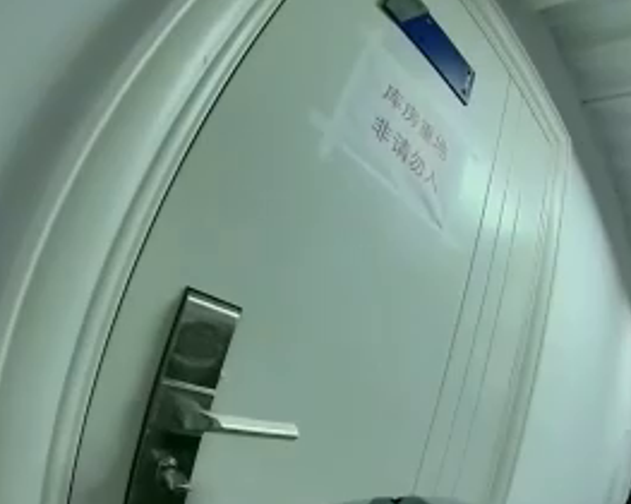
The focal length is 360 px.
Q1. What's the distance from my viewpoint to the spot at pixel (574, 25)?
Options: 43 inches | 95 inches
A1. 43 inches

Q2. If you stretched a string from the spot at pixel (149, 87) straight to the spot at pixel (53, 250), how long would it be?
Options: 11 inches | 8 inches | 23 inches | 16 inches
A2. 8 inches

Q3. Taking depth into account, what's the distance between the spot at pixel (147, 68) and the spot at pixel (123, 70)?
Options: 7 inches | 1 inch | 2 inches | 4 inches
A3. 1 inch

Q4. Which one is farther, camera-wise: the spot at pixel (363, 90) or the spot at pixel (603, 174)?
Options: the spot at pixel (603, 174) | the spot at pixel (363, 90)
A4. the spot at pixel (603, 174)

Q5. At what distance from the camera does the spot at pixel (53, 250) appear?
Options: 13 inches | 23 inches
A5. 13 inches

